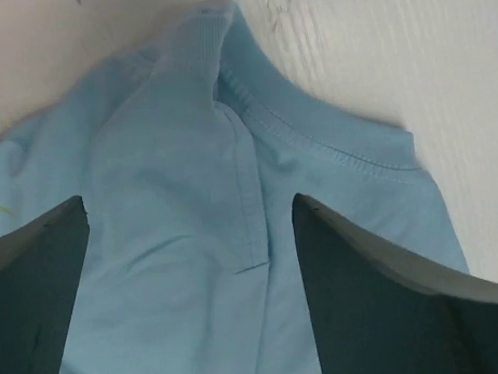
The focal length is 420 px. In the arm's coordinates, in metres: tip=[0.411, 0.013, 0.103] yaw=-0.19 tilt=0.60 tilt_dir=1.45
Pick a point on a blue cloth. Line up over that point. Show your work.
Blue cloth: at (187, 146)
Where the gripper would land: (196, 140)
Offset right in the picture: about -0.005 m
Offset up in the picture: about -0.004 m
Picture right, in the arm's axes = (cos(yaw), sin(yaw)) = (cos(-0.19), sin(-0.19)) = (0.982, -0.189)
Picture up, in the arm's axes = (-sin(yaw), cos(yaw)) = (0.189, 0.982)
Move = offset right * picture right + offset up * picture up = -0.005 * (0.982, -0.189) + (-0.004) * (0.189, 0.982) = (-0.006, -0.003) m
New position = tip + move = (0.411, 0.013) + (-0.006, -0.003) = (0.405, 0.010) m
Length of the move = sqrt((-0.006)^2 + (-0.003)^2) = 0.007 m
Lined up before moving (within 0.02 m)? 0.007 < 0.02, so yes
